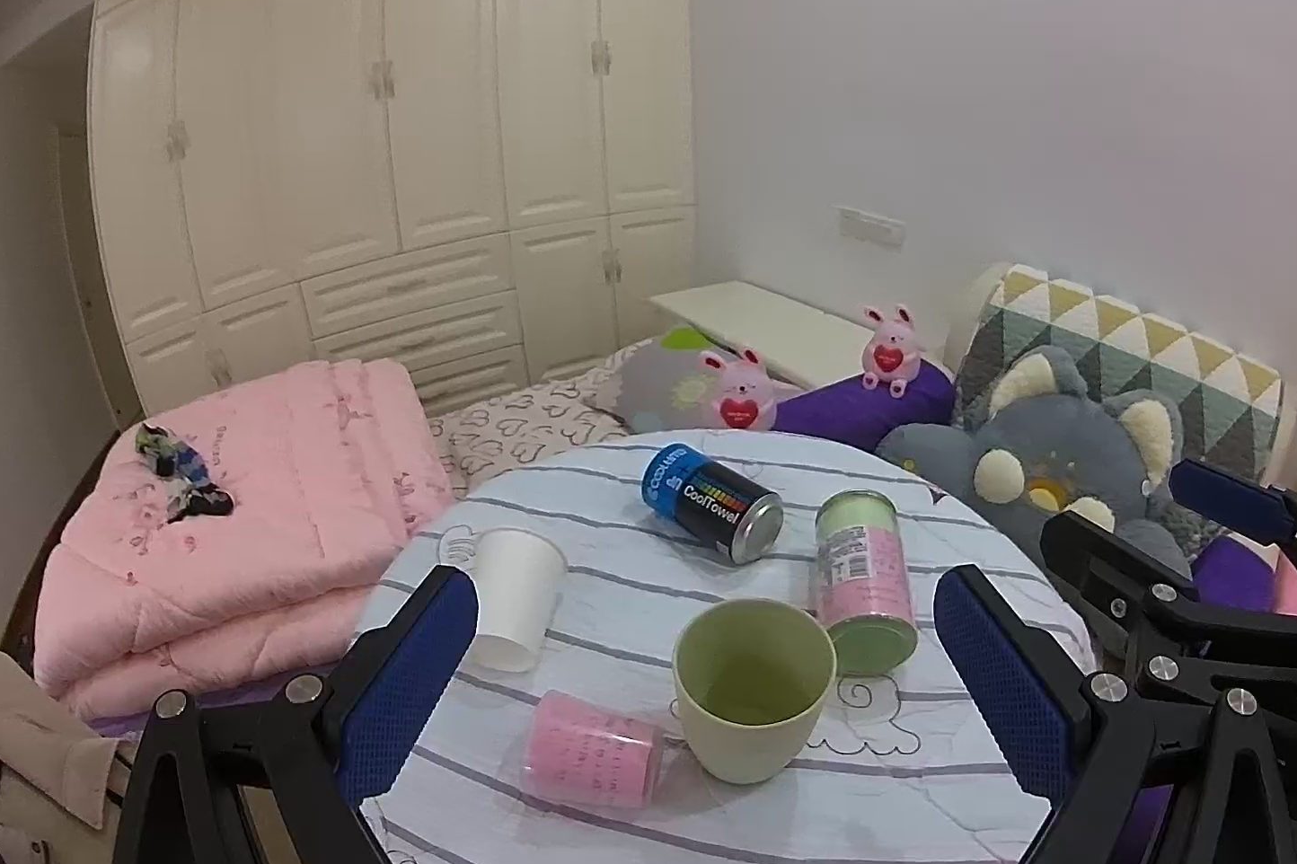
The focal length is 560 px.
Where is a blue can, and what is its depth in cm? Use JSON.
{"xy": [731, 515], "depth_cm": 41.9}
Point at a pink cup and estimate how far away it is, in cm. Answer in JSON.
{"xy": [586, 753], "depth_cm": 24.1}
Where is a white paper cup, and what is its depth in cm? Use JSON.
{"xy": [516, 571], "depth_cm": 35.4}
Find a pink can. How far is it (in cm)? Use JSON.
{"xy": [860, 603], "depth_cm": 31.8}
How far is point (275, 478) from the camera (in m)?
0.802
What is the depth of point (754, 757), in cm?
23.6
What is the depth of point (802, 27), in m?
1.393
